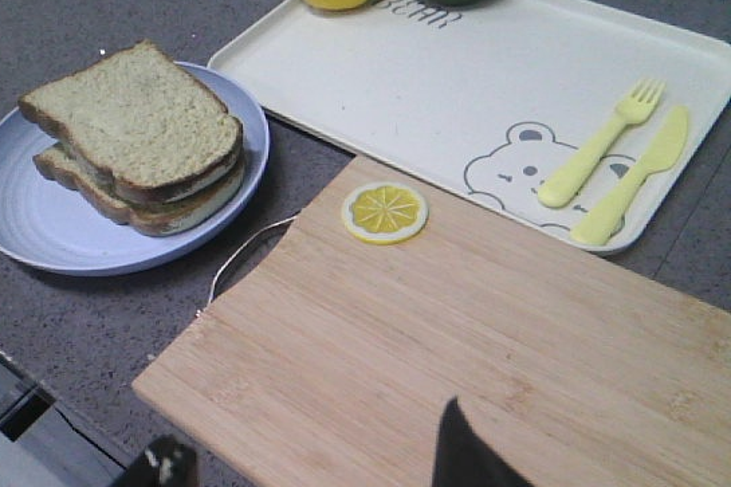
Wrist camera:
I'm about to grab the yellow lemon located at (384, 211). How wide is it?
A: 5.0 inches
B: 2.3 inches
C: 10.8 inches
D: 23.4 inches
B: 2.3 inches
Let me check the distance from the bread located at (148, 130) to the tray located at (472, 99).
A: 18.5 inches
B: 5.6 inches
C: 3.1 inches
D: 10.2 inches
D: 10.2 inches
